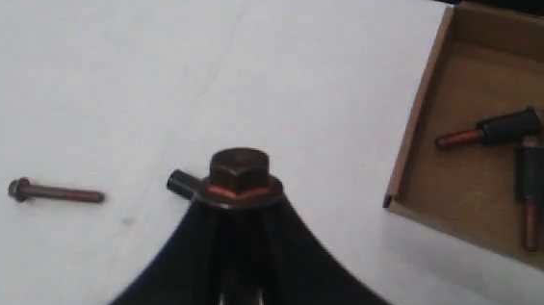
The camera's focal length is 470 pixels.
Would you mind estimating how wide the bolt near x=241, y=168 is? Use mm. 14
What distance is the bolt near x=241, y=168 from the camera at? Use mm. 109
